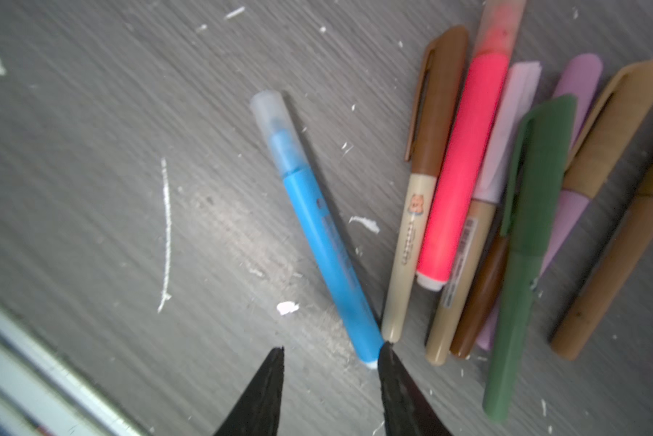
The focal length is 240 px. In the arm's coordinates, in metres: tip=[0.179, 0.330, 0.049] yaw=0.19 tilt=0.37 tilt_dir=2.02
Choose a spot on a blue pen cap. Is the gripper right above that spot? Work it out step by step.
Blue pen cap: at (269, 110)
Spot straight below the gripper: (336, 321)
Gap right in the image ~ -0.031 m
Gap up in the image ~ 0.096 m
Image right, in the arm's axes = (cos(yaw), sin(yaw)) = (cos(0.19), sin(0.19)) = (0.982, 0.189)
Image up, in the arm's axes = (-sin(yaw), cos(yaw)) = (-0.189, 0.982)
Move = gap right * image right + gap up * image up = -0.031 * (0.982, 0.189) + 0.096 * (-0.189, 0.982) = (-0.049, 0.088) m
Target = tip + move = (0.179, 0.330) + (-0.049, 0.088) = (0.130, 0.418) m
Length of the move = sqrt((-0.049)**2 + 0.088**2) = 0.101 m
Lined up (within 0.02 m)? 0.101 >= 0.02, so no
